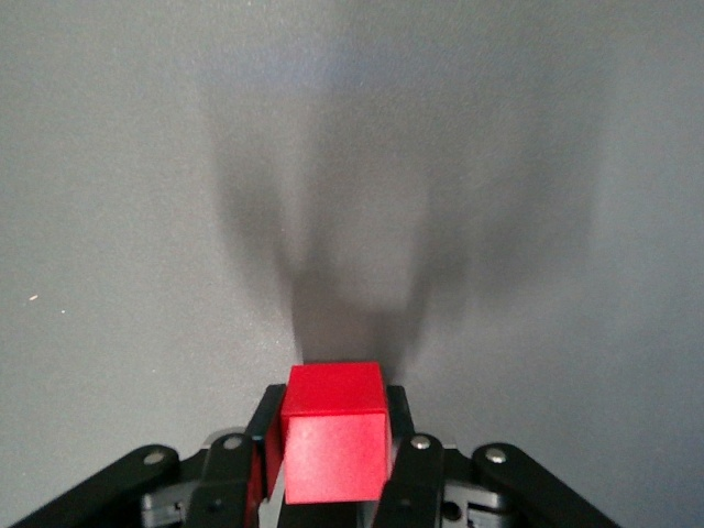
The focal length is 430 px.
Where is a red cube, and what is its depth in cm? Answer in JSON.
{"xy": [333, 431], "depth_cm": 13.4}
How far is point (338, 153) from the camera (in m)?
0.155
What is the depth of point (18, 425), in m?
0.186
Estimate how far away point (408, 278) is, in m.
0.169
